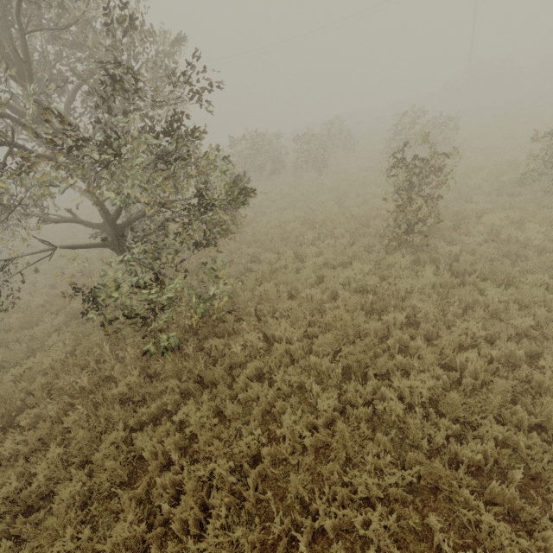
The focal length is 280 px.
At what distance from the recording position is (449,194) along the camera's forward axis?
10.7m

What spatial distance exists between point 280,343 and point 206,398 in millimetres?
2120

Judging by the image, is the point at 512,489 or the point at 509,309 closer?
the point at 512,489

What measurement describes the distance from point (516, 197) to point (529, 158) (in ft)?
4.30

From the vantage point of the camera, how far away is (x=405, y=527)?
11.6 ft

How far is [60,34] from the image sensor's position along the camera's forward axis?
6.73 meters

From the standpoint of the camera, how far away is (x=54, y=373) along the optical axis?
23.8 feet

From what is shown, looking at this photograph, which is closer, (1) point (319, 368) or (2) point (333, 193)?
(1) point (319, 368)

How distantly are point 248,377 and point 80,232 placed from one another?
61.9ft

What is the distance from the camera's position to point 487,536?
3.14 meters

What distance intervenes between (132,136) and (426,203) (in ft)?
23.8

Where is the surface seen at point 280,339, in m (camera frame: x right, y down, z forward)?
(0.09, 1.51, 6.68)

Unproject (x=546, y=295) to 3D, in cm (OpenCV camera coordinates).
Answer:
(566, 39, 579)

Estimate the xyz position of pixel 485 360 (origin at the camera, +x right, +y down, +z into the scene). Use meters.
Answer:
(3.72, 1.50, 4.93)

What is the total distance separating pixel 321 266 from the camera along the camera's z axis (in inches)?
336

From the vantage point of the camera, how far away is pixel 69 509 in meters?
4.08

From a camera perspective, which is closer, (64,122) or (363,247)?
(64,122)

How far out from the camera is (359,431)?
14.0 feet

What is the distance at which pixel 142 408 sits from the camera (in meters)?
5.67

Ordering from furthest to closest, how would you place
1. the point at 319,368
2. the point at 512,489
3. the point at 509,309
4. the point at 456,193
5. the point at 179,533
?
the point at 456,193, the point at 509,309, the point at 319,368, the point at 179,533, the point at 512,489

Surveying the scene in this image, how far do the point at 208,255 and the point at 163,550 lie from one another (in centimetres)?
866

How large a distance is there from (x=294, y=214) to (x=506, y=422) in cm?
1074

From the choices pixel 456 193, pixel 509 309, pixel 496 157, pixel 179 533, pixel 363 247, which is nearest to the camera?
pixel 179 533
